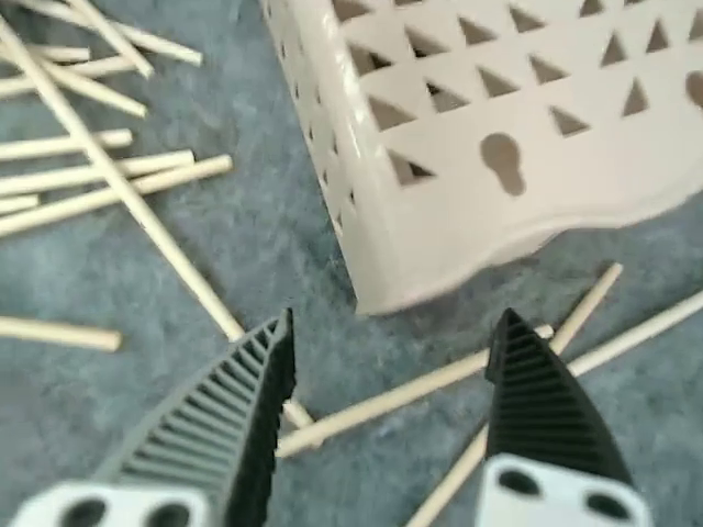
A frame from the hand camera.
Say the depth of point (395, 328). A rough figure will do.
Approx. 20 centimetres.

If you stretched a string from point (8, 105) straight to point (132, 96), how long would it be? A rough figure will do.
Approx. 5 centimetres.

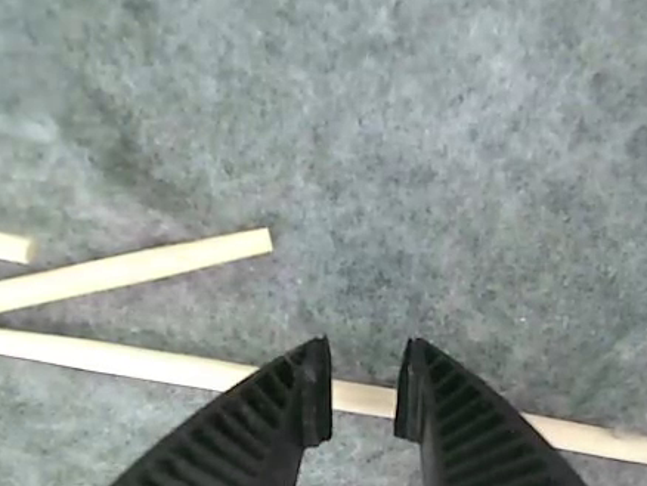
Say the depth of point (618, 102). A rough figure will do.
Approx. 12 centimetres.

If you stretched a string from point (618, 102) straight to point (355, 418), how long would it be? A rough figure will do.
Approx. 8 centimetres.

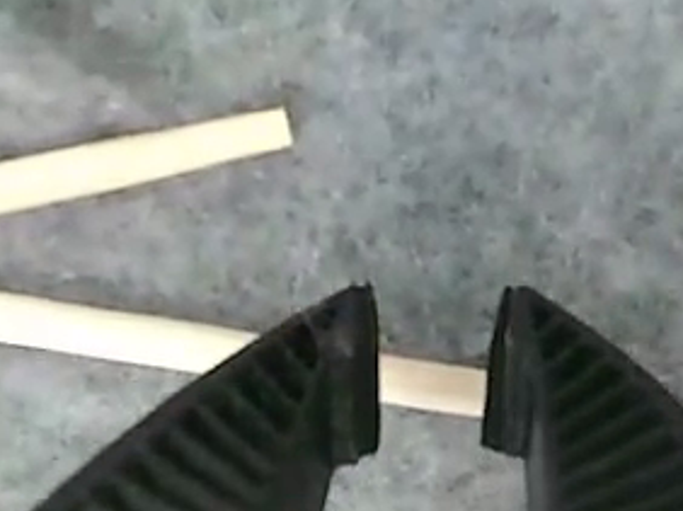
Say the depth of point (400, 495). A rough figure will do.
Approx. 15 centimetres.

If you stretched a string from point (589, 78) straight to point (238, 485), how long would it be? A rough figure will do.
Approx. 6 centimetres.

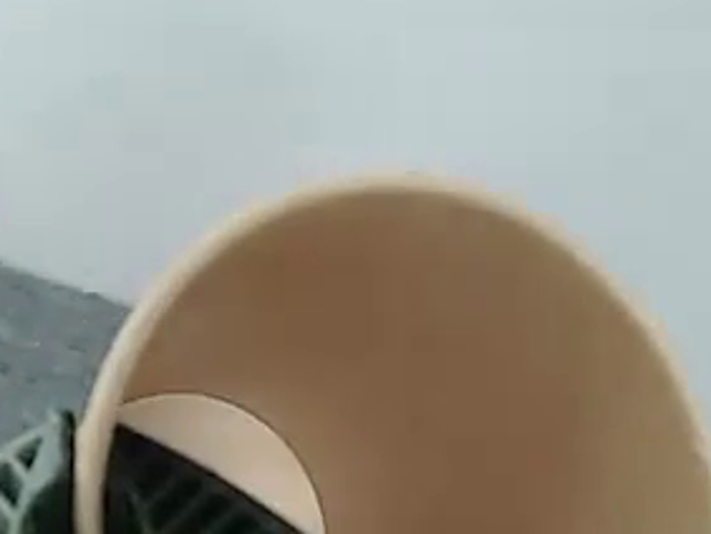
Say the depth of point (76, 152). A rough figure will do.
Approx. 42 centimetres.

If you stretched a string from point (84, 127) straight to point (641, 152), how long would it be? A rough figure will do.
Approx. 21 centimetres.

